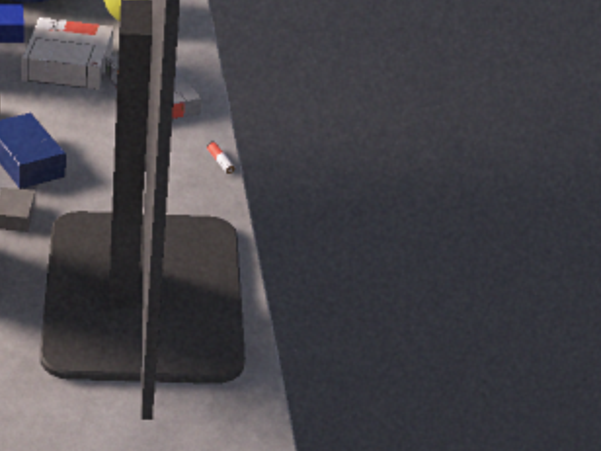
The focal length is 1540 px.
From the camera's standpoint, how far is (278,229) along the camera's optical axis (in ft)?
8.698

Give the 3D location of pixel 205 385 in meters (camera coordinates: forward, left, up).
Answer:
(1.265, 0.078, -0.131)

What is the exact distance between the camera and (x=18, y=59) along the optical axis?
163.9 centimetres

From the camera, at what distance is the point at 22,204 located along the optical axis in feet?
4.618

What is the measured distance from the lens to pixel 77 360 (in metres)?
1.259

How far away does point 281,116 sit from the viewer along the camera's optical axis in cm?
293.9

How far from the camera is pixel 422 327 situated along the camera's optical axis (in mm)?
2483

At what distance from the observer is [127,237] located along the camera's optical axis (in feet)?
4.172

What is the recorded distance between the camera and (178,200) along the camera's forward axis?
1.465m

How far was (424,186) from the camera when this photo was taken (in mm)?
2799
